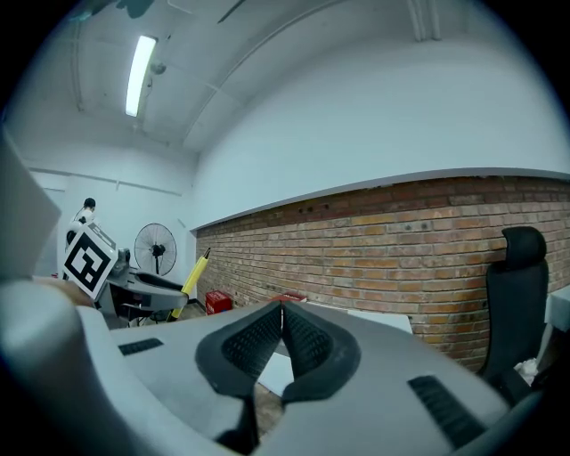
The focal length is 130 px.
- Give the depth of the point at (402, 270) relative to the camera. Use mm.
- 519 mm
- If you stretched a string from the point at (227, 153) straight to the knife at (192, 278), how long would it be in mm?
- 1650 mm
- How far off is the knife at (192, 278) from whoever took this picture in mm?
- 207 mm
